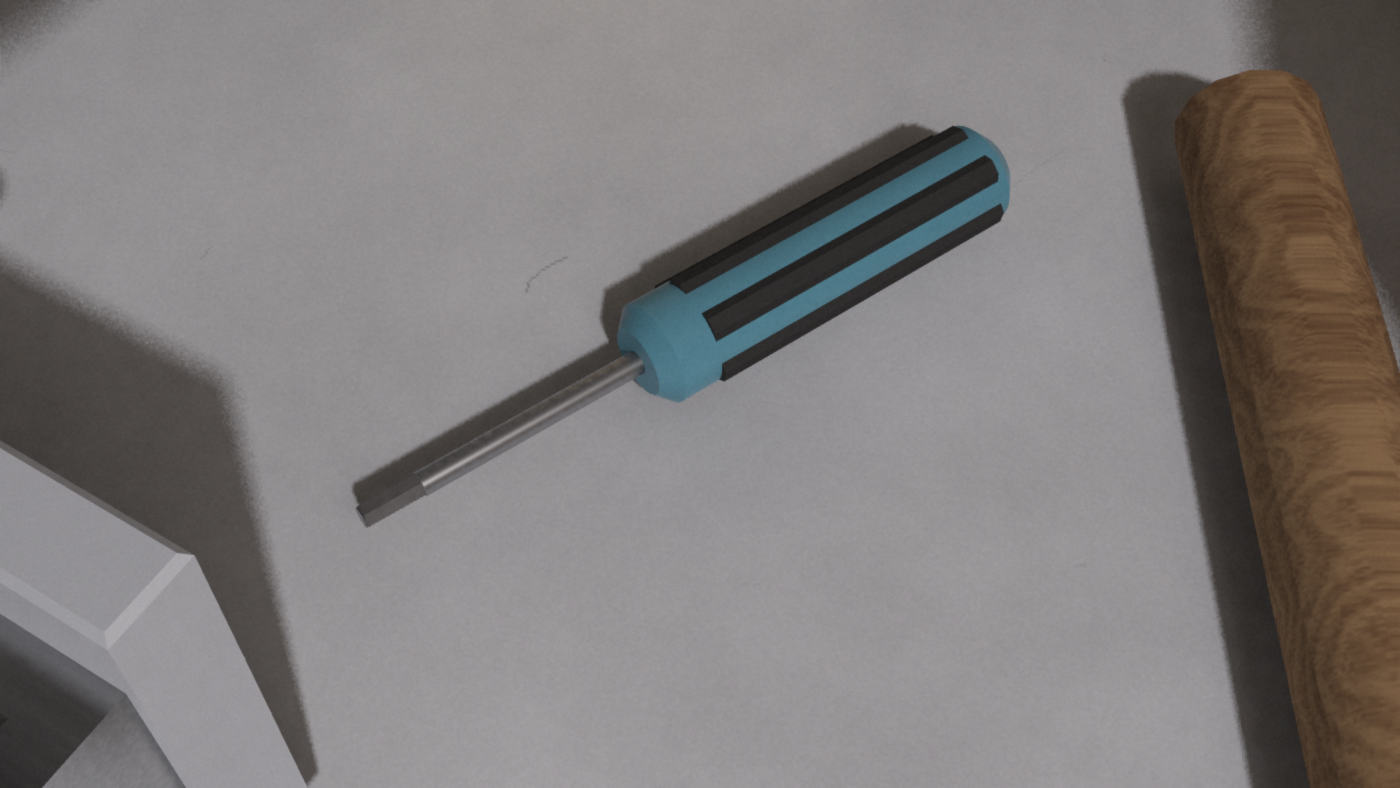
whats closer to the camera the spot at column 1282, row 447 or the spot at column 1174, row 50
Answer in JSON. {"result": "spot at column 1282, row 447"}
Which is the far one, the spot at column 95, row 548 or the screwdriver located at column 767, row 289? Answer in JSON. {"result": "screwdriver located at column 767, row 289"}
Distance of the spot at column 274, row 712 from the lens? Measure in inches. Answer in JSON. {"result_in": 9.2}
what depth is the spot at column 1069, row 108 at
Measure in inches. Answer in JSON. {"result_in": 12.0}
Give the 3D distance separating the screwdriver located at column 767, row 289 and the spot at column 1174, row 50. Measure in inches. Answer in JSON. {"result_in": 4.4}
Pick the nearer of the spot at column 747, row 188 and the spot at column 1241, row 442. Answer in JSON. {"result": "spot at column 1241, row 442"}
